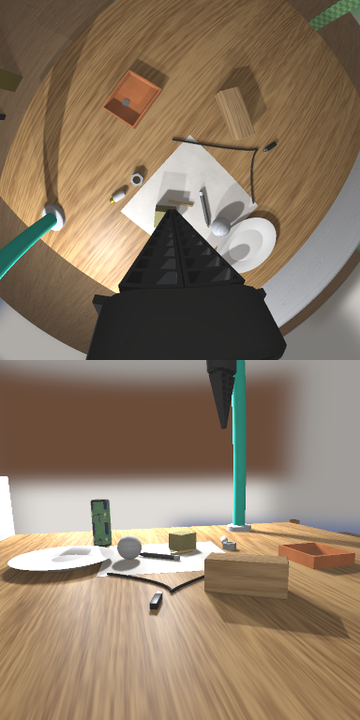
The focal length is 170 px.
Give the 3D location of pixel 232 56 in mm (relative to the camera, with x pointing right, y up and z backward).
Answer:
(158, 357, -403)

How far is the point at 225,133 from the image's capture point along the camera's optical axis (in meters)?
0.453

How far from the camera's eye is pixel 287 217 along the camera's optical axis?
0.531m

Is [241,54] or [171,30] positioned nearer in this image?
[171,30]

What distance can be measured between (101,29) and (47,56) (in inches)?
55.05

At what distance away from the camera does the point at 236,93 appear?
1.239 feet

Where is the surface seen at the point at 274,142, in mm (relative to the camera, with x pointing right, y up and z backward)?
(281, 111, -461)

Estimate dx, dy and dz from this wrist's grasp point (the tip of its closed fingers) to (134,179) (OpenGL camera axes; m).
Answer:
(-0.114, 0.034, -0.286)

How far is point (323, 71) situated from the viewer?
42.3 centimetres

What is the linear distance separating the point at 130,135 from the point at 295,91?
0.539 m

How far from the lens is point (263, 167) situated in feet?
1.581

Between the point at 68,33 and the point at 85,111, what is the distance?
1.537 meters

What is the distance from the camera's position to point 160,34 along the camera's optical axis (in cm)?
37.4

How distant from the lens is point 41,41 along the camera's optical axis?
0.947 m

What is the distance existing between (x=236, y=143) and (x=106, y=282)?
0.649 metres

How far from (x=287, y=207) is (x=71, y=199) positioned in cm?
70.6

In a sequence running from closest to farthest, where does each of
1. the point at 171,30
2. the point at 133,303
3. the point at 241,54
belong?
1. the point at 133,303
2. the point at 171,30
3. the point at 241,54

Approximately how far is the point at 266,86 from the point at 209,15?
287 millimetres

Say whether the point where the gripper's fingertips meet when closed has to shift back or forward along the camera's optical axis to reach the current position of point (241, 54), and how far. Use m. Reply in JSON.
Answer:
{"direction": "forward", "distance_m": 0.228}

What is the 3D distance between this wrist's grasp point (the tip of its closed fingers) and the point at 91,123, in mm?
383

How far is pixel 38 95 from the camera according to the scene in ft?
1.226

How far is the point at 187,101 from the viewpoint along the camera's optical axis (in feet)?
1.398

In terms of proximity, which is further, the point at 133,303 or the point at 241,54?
the point at 241,54

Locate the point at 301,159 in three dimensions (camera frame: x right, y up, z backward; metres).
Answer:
(0.412, 0.068, -0.488)

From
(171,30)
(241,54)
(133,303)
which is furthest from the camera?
(241,54)
